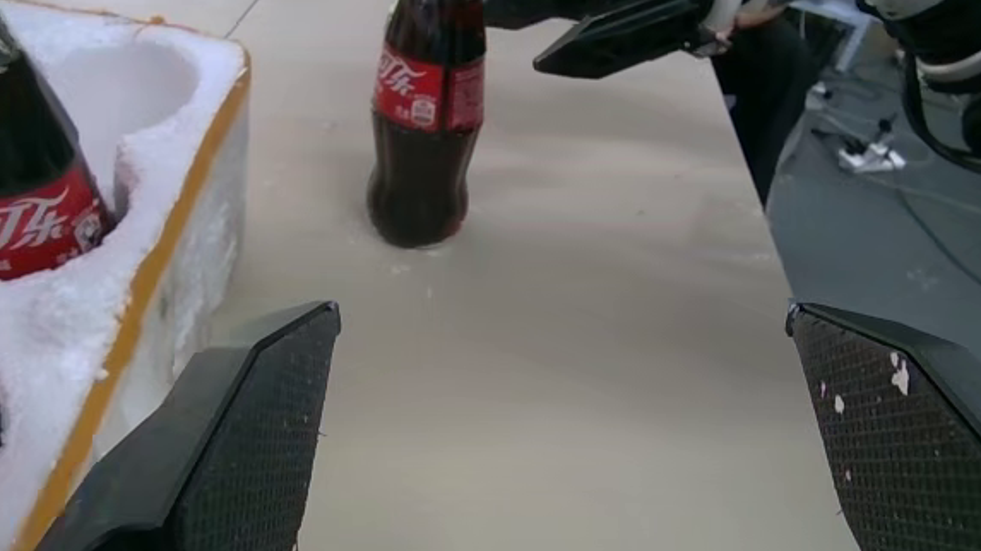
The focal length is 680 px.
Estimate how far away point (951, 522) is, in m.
0.07
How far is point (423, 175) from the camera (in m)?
0.33
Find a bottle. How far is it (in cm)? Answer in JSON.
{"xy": [428, 89], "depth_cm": 30.6}
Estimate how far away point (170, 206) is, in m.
0.21
